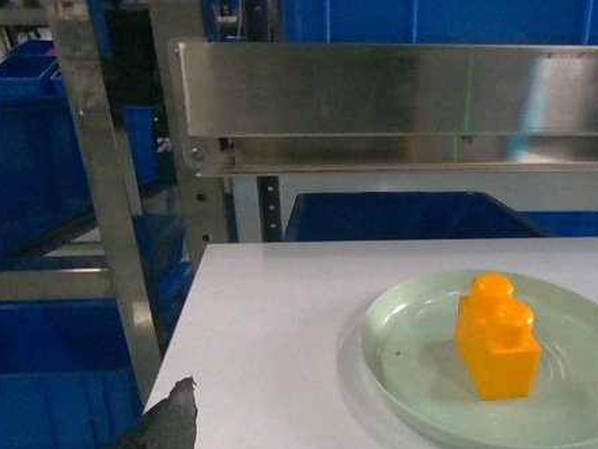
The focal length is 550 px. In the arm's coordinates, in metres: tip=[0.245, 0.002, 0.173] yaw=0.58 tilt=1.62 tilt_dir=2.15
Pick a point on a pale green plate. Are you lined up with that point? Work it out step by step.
Pale green plate: pixel (591, 406)
Spot straight below the gripper: below the image
Error right in the image ≈ 0.127 m
Error up in the image ≈ 0.181 m
Image right, in the arm's axes = (cos(yaw), sin(yaw)) = (cos(0.58), sin(0.58)) = (0.836, 0.548)
Image up, in the arm's axes = (-sin(yaw), cos(yaw)) = (-0.548, 0.836)
Move = error right × image right + error up × image up = 0.127 × (0.836, 0.548) + 0.181 × (-0.548, 0.836) = (0.007, 0.221) m
New position = tip + move = (0.245, 0.002) + (0.007, 0.221) = (0.252, 0.223) m
Distance to move = √(0.007² + 0.221²) = 0.221 m
Lined up (within 0.02 m)? 0.221 ≥ 0.02, so no
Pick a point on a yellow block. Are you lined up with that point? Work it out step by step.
Yellow block: pixel (495, 336)
Spot straight below the gripper: below the image
Error right in the image ≈ 0.067 m
Error up in the image ≈ 0.193 m
Image right, in the arm's axes = (cos(yaw), sin(yaw)) = (cos(0.58), sin(0.58)) = (0.836, 0.548)
Image up, in the arm's axes = (-sin(yaw), cos(yaw)) = (-0.548, 0.836)
Move = error right × image right + error up × image up = 0.067 × (0.836, 0.548) + 0.193 × (-0.548, 0.836) = (-0.050, 0.198) m
New position = tip + move = (0.245, 0.002) + (-0.050, 0.198) = (0.195, 0.200) m
Distance to move = √((-0.050)² + 0.198²) = 0.204 m
Lined up (within 0.02 m)? 0.204 ≥ 0.02, so no
